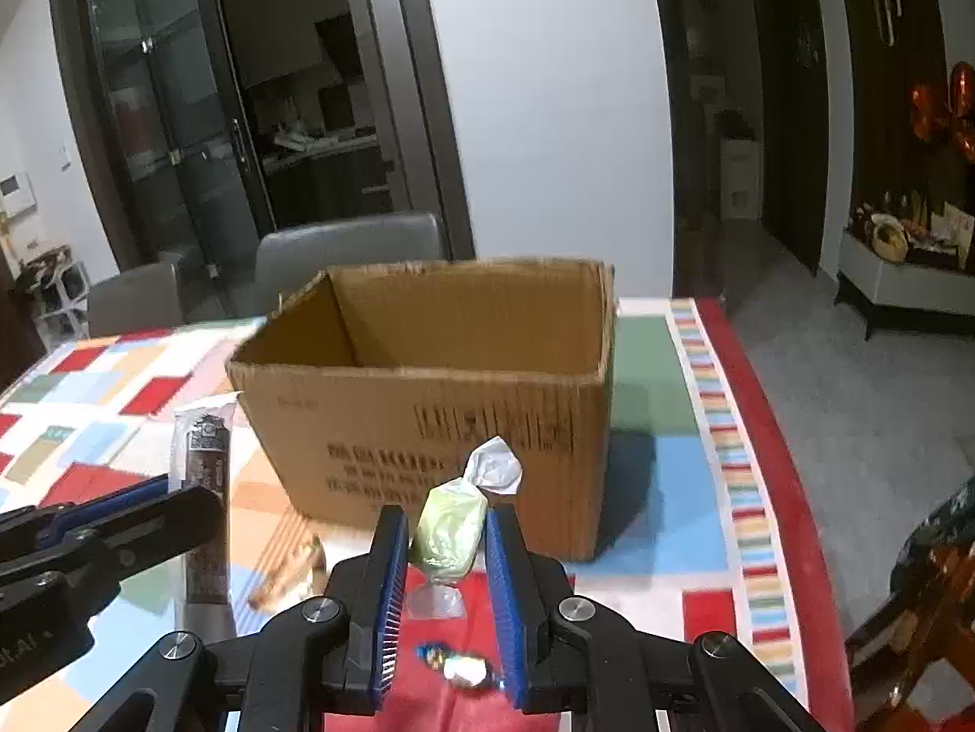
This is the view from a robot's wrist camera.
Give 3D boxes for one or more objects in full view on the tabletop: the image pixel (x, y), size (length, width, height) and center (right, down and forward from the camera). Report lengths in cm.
gold wrapped candy: [464, 671]; [5.1, 2.2, 1.8]; [-1.4, 17.4, 23.7] cm

